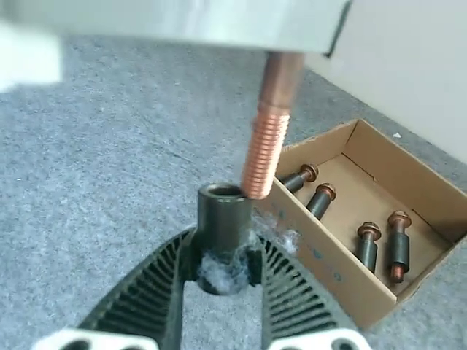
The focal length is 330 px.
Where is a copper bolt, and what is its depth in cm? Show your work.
Location: (282, 69)
Endpoints: (254, 120), (287, 129)
Size in pixels = sqrt((287 - 254)**2 + (129 - 120)**2) = 34 px
Physical size ~ 1.0 cm
Depth = focal length * physical size / size in pixels = 330 * 1.0 / 34 = 9.7 cm
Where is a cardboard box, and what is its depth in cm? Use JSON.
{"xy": [378, 180], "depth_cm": 37.1}
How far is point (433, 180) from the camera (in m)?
0.321
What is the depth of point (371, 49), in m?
0.462
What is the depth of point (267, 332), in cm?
7.9
